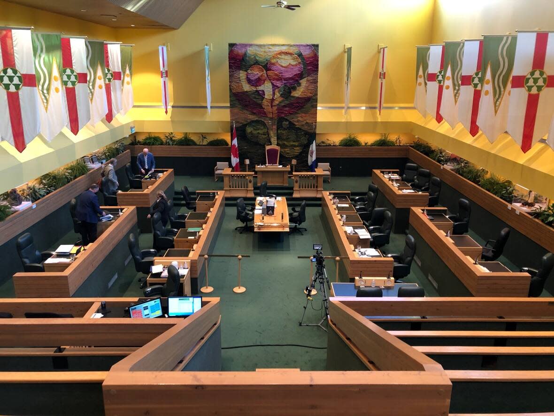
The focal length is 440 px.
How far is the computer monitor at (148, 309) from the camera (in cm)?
498.4
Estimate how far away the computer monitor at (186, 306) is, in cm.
495.7
